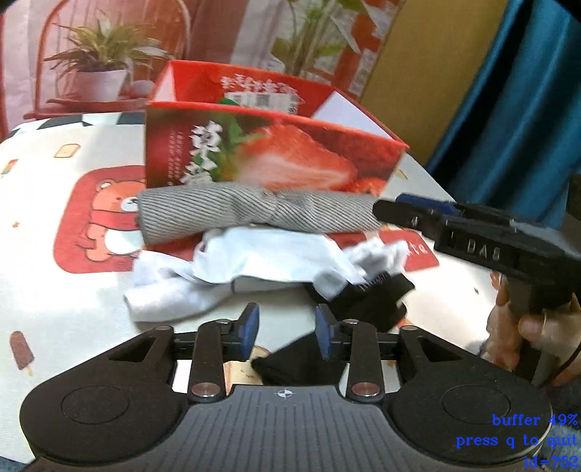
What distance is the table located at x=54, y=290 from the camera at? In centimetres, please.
17.7 centimeters
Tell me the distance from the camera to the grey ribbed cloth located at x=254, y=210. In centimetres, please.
27.3 centimeters
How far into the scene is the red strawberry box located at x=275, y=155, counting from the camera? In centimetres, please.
27.1 centimeters
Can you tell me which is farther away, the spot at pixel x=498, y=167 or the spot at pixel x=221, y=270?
the spot at pixel x=498, y=167
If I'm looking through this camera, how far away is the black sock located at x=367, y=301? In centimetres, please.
23.0 centimeters
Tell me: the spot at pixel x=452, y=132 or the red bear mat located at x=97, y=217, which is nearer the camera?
the red bear mat located at x=97, y=217
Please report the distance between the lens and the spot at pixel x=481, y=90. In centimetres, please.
52.3 centimeters
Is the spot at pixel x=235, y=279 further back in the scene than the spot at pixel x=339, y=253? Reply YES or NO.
NO
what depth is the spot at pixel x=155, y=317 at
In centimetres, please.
18.3 centimeters
